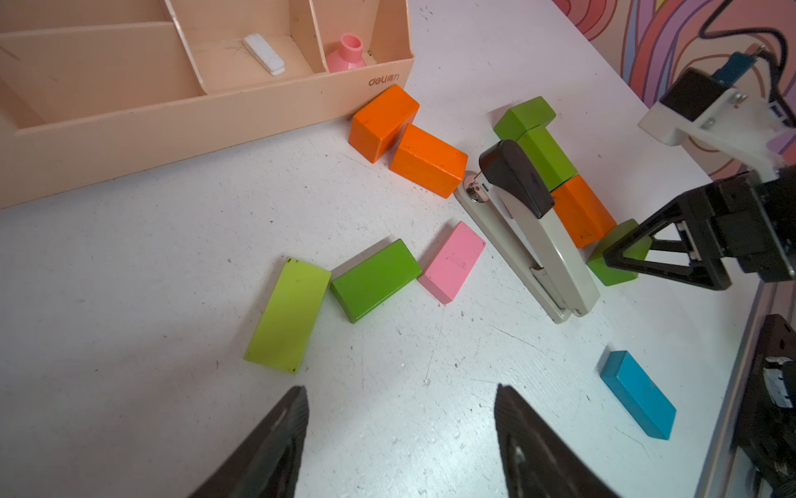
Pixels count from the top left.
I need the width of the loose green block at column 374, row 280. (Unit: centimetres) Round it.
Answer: 3 centimeters
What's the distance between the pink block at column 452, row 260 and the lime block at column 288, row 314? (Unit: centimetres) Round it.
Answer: 12 centimeters
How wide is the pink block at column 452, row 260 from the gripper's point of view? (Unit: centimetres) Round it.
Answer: 3 centimeters
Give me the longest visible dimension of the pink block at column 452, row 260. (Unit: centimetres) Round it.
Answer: 6 centimeters
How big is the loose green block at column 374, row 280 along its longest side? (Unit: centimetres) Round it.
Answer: 6 centimeters
